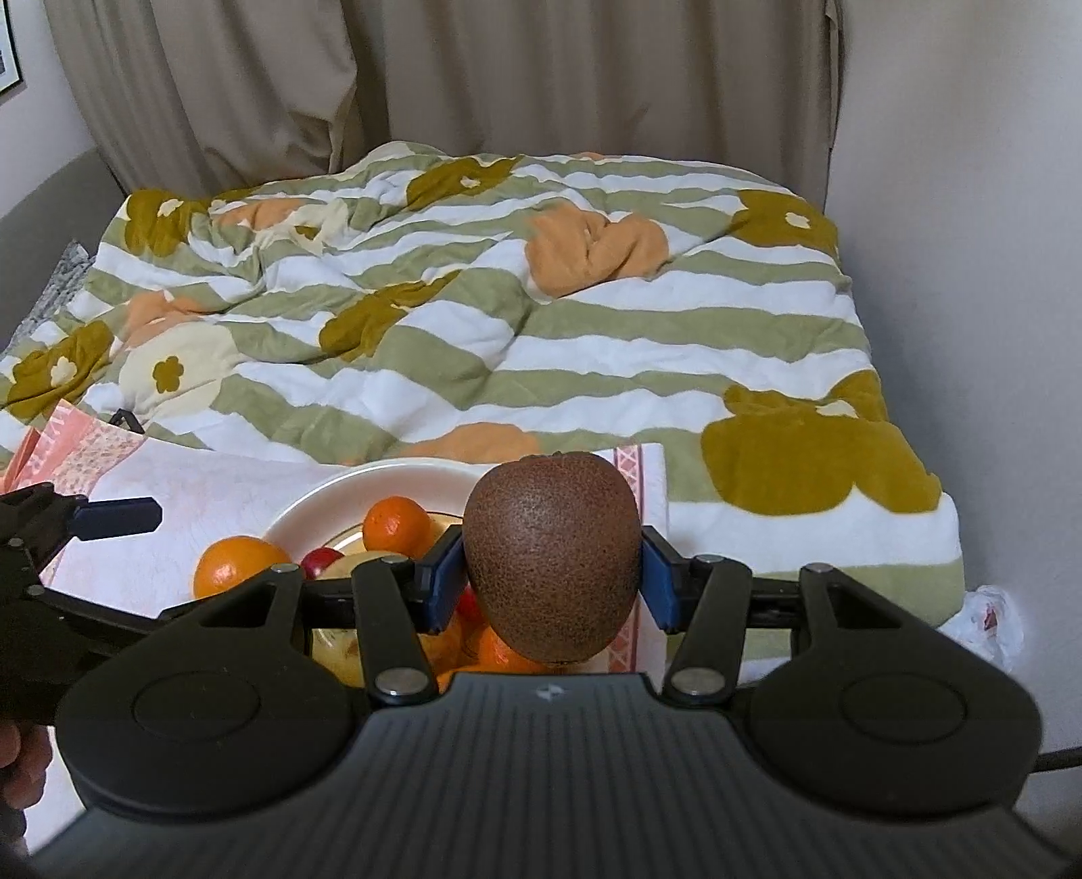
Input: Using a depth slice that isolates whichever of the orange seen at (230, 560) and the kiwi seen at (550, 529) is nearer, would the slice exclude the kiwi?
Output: no
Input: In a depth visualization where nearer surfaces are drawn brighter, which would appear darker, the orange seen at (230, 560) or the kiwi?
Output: the orange
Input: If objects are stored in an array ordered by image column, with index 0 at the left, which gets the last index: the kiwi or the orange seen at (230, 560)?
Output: the kiwi
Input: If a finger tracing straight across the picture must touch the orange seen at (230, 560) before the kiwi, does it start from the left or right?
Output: left
